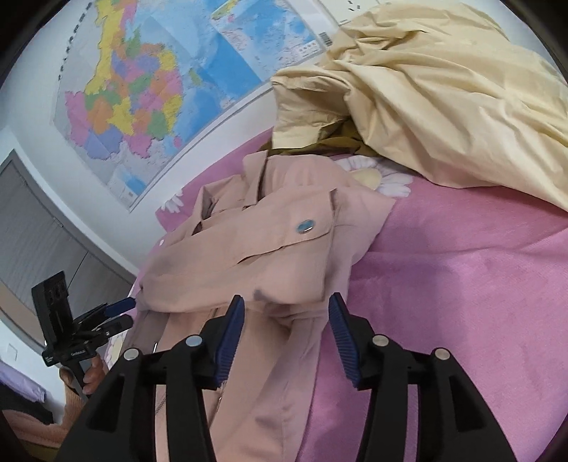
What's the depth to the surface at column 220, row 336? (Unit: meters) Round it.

0.08 meters

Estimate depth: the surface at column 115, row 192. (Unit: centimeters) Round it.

67 centimeters

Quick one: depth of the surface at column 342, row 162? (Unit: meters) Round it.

0.26 meters

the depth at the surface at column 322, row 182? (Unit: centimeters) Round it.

21 centimeters

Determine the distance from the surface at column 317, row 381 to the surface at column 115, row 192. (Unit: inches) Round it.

37 inches

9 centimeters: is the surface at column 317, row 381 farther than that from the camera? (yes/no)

Yes

